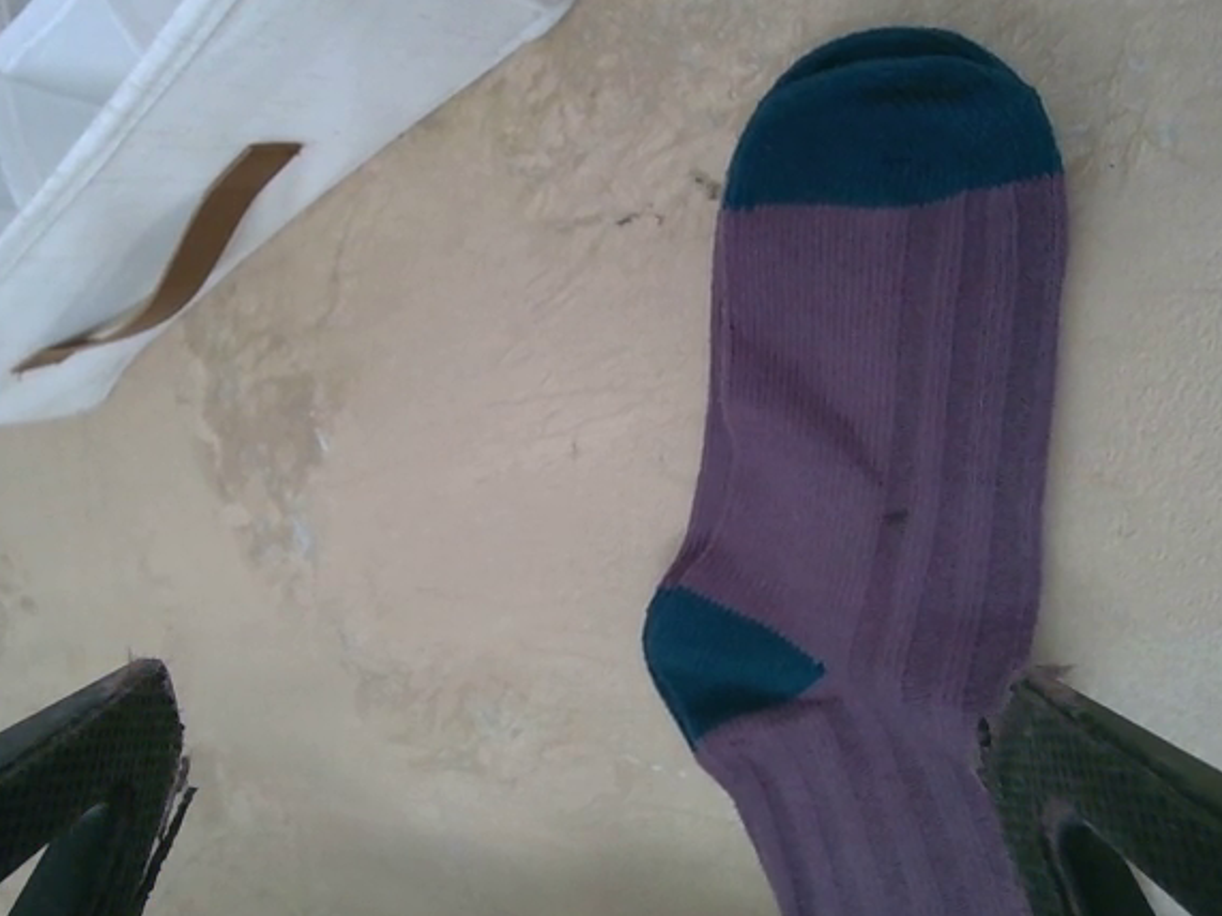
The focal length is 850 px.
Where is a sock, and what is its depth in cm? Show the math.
Location: (844, 613)
Edge pixels: (700, 479), (1040, 494)
Apparent span = sqrt((1040 - 700)**2 + (494 - 479)**2) = 340 px
Actual span ~ 8.5 cm
Distance from the camera = focal length * actual span / apparent span = 850 * 8.5 / 340 = 21.2 cm
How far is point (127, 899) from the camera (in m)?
0.082
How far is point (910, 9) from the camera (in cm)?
19.8
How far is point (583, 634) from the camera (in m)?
0.270
